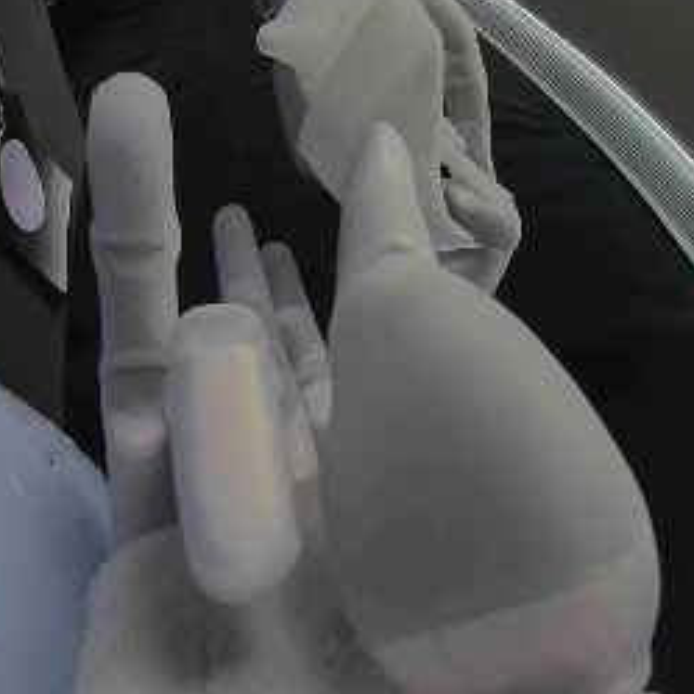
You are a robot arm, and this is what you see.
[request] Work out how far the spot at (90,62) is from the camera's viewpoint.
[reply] About 1.220 m.
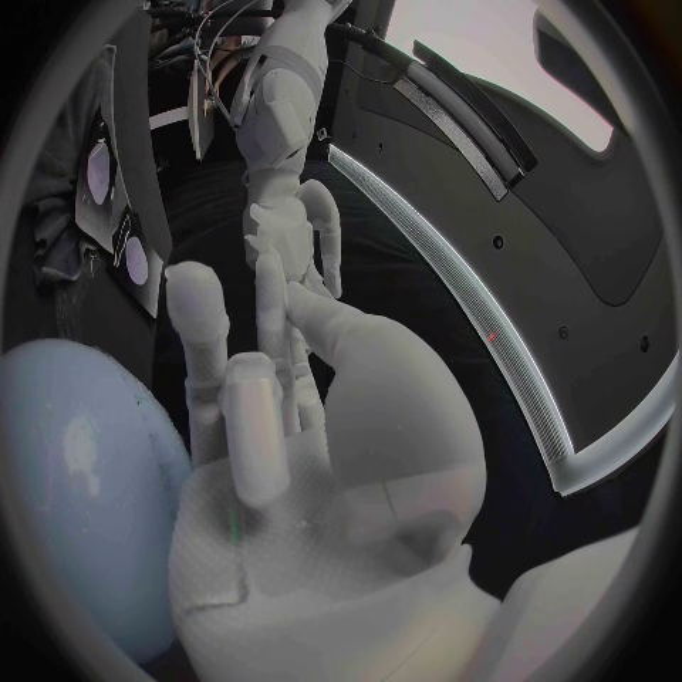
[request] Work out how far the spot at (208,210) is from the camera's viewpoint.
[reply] About 1.081 m.
